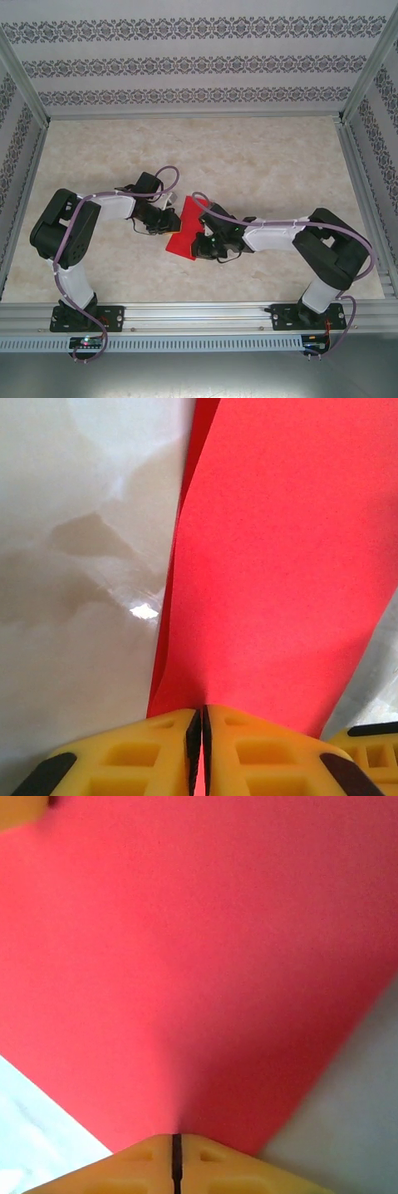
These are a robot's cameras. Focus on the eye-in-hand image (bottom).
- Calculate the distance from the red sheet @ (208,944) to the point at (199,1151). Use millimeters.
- approx. 42 mm
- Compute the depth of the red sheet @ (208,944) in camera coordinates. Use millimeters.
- approx. 73 mm
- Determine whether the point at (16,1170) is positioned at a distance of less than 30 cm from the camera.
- yes
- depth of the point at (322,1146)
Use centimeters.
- approx. 7.2 cm
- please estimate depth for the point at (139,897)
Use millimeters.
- approx. 79 mm
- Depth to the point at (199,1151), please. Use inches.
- approx. 3.1 in
